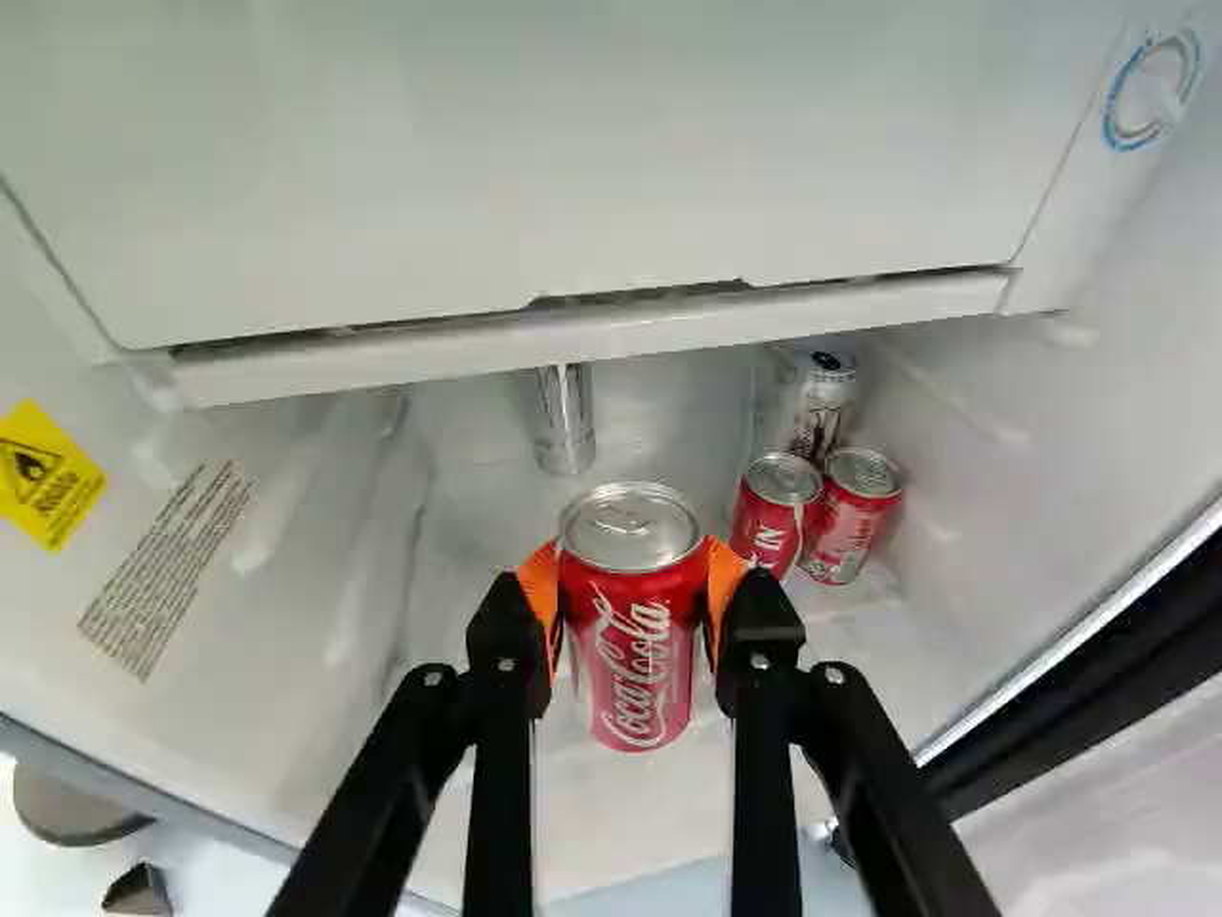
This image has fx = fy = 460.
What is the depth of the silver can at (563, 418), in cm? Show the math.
Physical size ≈ 5.9 cm
Edge pixels: (531, 421), (592, 417)
Apparent size = √((592 - 531)² + (421 - 417)²) = 61 px
Depth = focal length × physical size / apparent size = 460 × 5.9 / 61 = 44.5 cm
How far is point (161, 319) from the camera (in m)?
0.130
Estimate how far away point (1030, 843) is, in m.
0.288
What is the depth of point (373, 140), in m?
0.116
